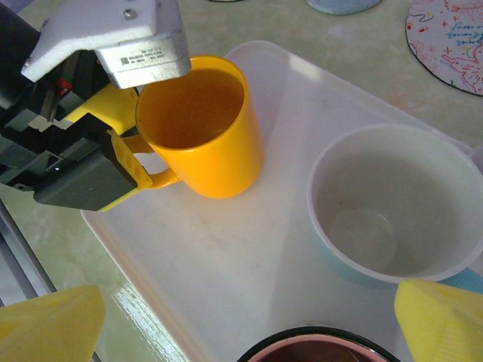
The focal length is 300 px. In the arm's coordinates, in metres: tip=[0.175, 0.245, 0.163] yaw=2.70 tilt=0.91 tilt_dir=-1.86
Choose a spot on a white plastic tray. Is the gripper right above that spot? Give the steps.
White plastic tray: at (249, 249)
Going straight down, the gripper lands at: (288, 314)
Offset right in the image ≈ -0.028 m
Offset up in the image ≈ 0.051 m
Image right, in the arm's axes = (cos(yaw), sin(yaw)) = (cos(2.70), sin(2.70)) = (-0.904, 0.427)
Image up, in the arm's axes = (-sin(yaw), cos(yaw)) = (-0.427, -0.904)
Move = offset right · image right + offset up · image up = -0.028 · (-0.904, 0.427) + 0.051 · (-0.427, -0.904) = (0.004, -0.058) m
Goal = tip + move = (0.175, 0.245) + (0.004, -0.058) = (0.179, 0.187) m
Distance to move = √(0.004² + (-0.058)²) = 0.058 m
Lined up (within 0.02 m)? 0.058 ≥ 0.02, so no
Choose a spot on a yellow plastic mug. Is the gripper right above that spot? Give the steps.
Yellow plastic mug: at (200, 128)
Going straight down, the gripper lands at: (288, 314)
Offset right in the image ≈ -0.065 m
Offset up in the image ≈ 0.162 m
Image right, in the arm's axes = (cos(yaw), sin(yaw)) = (cos(2.70), sin(2.70)) = (-0.904, 0.427)
Image up, in the arm's axes = (-sin(yaw), cos(yaw)) = (-0.427, -0.904)
Move = offset right · image right + offset up · image up = -0.065 · (-0.904, 0.427) + 0.162 · (-0.427, -0.904) = (-0.010, -0.174) m
Goal = tip + move = (0.175, 0.245) + (-0.010, -0.174) = (0.165, 0.071) m
Distance to move = √((-0.010)² + (-0.174)²) = 0.174 m
Lined up (within 0.02 m)? 0.174 ≥ 0.02, so no
